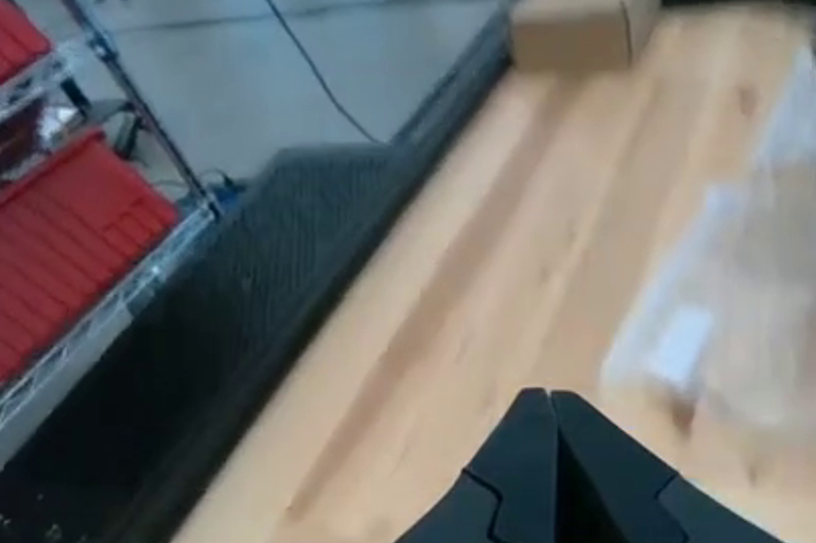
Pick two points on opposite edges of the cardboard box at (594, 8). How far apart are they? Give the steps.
Actual span ≈ 12.5 cm
Edges: (516, 8), (659, 8)
Span in the image = 659 - 516 = 143 px
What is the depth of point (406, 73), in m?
2.422
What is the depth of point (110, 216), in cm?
114.0
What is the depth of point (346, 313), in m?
0.412
